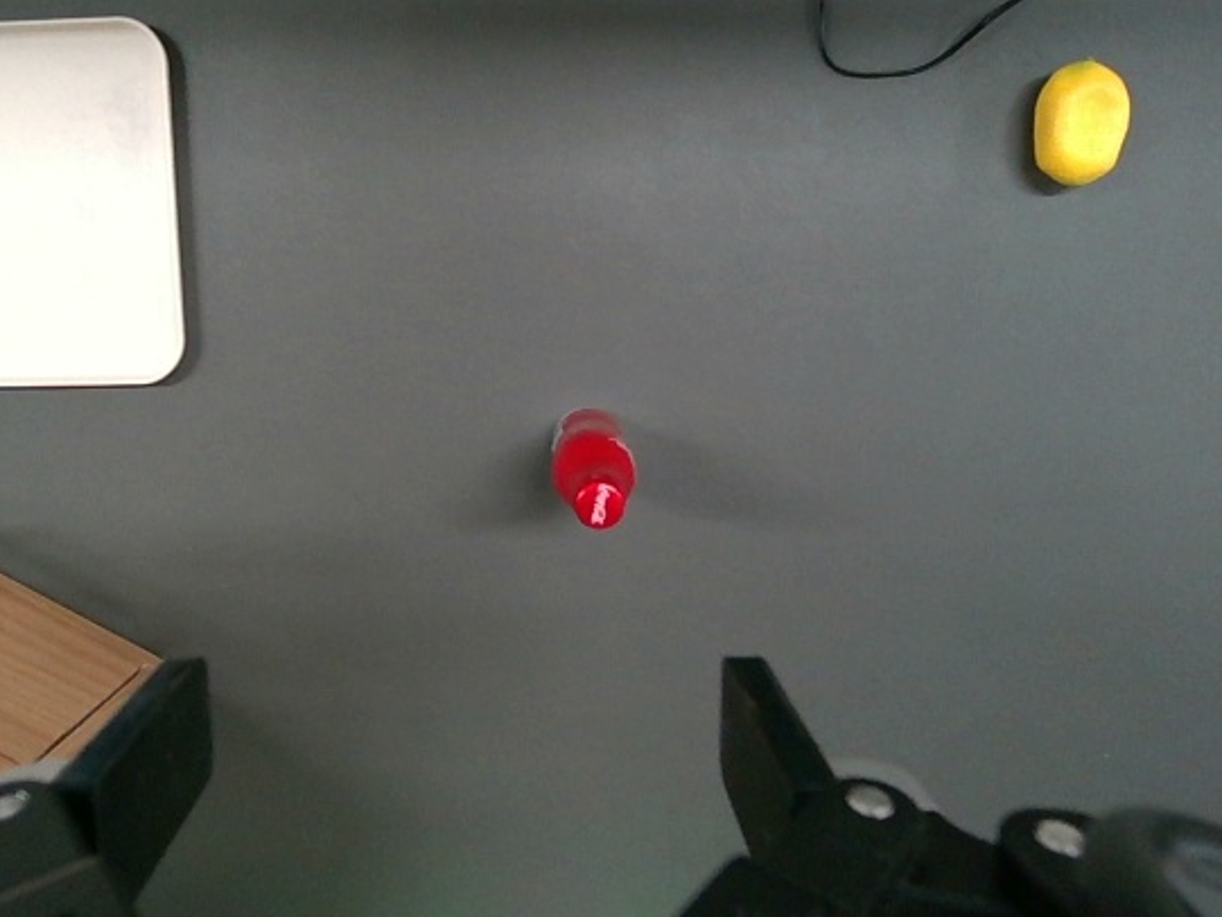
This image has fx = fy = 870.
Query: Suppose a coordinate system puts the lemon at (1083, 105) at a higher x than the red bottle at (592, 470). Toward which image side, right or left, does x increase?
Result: right
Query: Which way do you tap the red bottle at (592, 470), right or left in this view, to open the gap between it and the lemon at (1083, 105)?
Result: left
